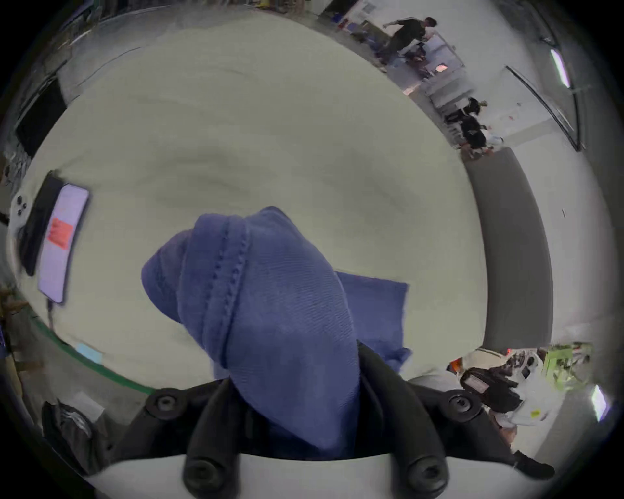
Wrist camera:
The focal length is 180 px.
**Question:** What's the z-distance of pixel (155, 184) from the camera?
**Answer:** 19.0 cm

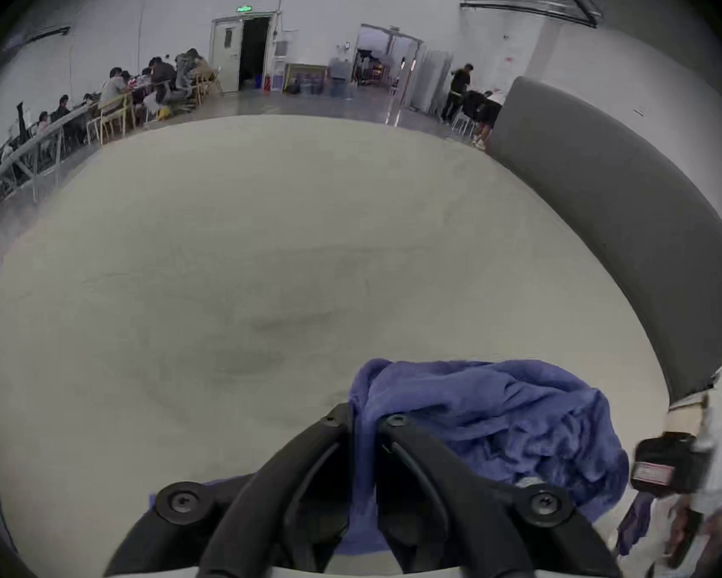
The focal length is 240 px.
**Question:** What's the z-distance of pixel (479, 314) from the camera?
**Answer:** 31.7 cm

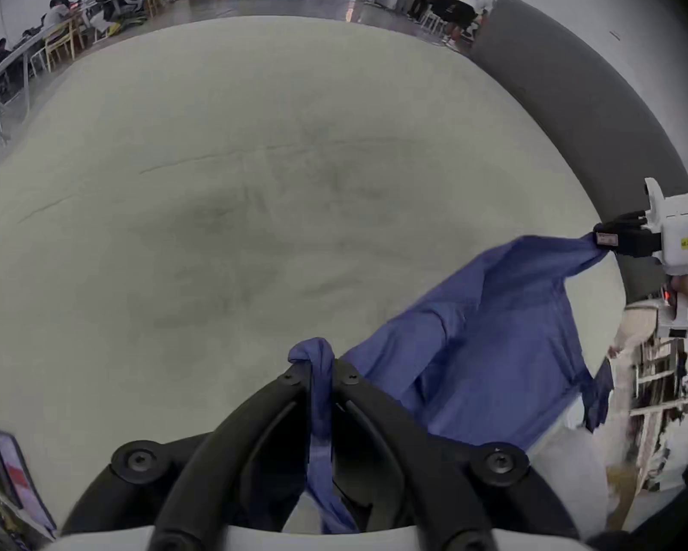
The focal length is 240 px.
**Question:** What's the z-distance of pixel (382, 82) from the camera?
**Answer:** 45.3 cm

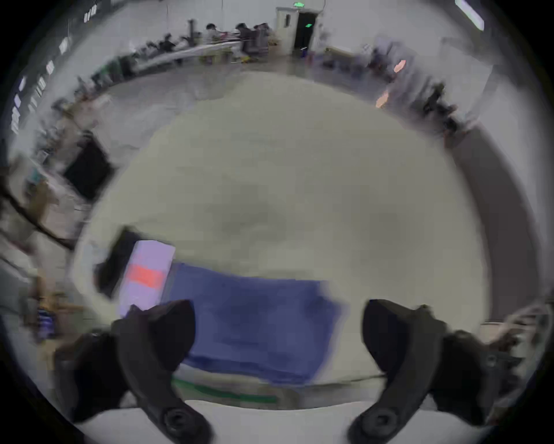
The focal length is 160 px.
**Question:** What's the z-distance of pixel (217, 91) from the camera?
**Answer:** 61.8 cm

